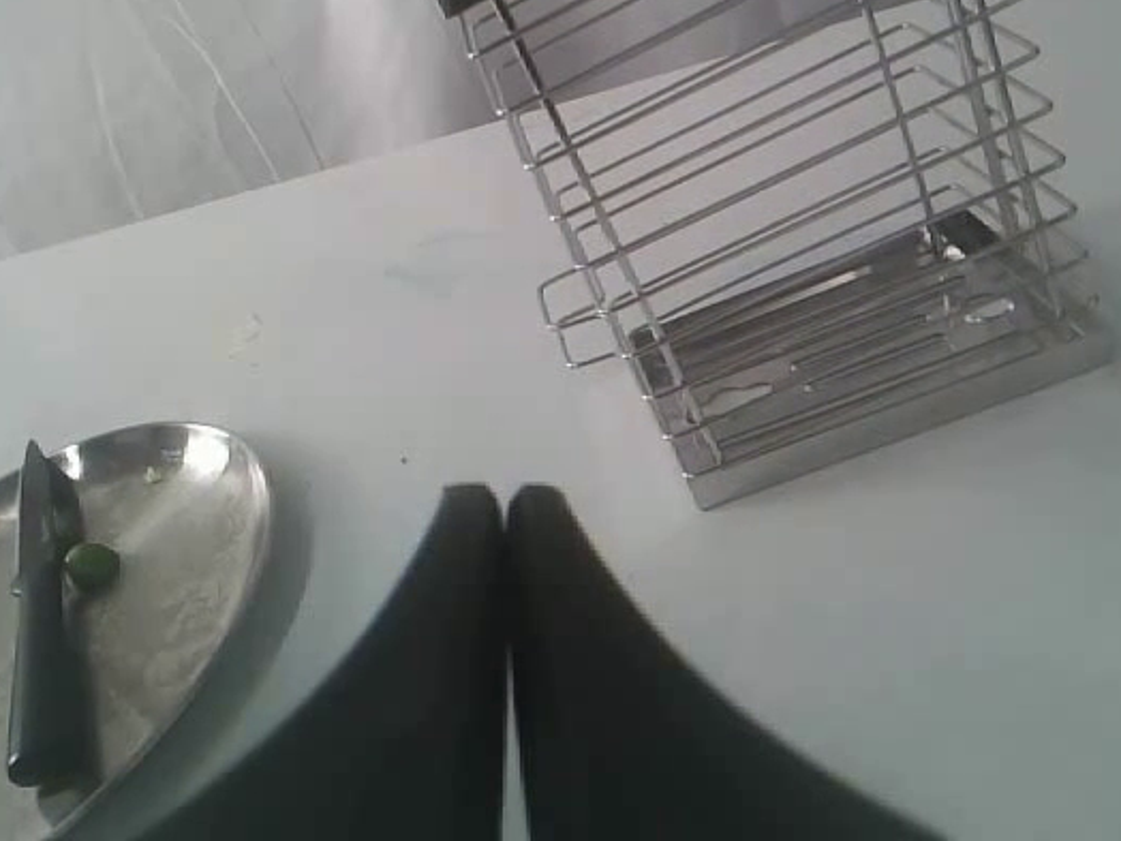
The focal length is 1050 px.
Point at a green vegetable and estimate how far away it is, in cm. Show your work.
Location: (93, 563)
Edges: (73, 546), (110, 583)
Apparent span = sqrt((110 - 73)^2 + (583 - 546)^2) = 52 px
Physical span ≈ 2.5 cm
Distance from the camera = focal length * physical span / apparent span = 1050 * 2.5 / 52 = 50.5 cm
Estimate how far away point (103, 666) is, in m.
0.44
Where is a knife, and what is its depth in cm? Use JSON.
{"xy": [50, 750], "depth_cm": 39.2}
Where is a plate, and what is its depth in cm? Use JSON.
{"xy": [174, 493], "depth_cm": 52.6}
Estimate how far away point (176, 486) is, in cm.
53.1
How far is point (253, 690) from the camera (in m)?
0.40
